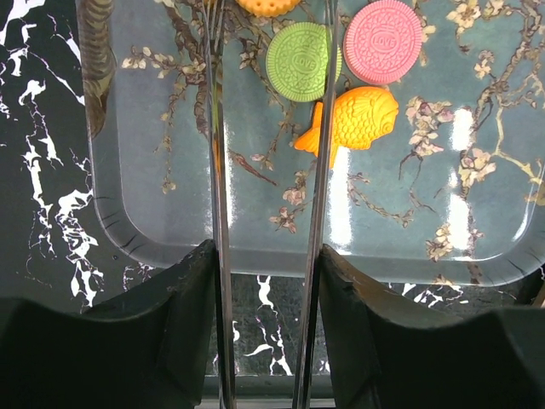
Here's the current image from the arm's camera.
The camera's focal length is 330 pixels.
Q: hand right of the green disc at pixel (300, 62)?
A: No.
Q: For lining up with the pink disc at pixel (382, 41), which lateral direction is correct for the gripper?
A: Right.
Q: Picture the gripper moving 2 in forward the way it points: would its fingertips end up past the green disc at pixel (300, 62)?
A: No.
Q: Would the fingertips end up beyond the pink disc at pixel (382, 41) if the gripper moved forward exactly 2 in?
A: No.
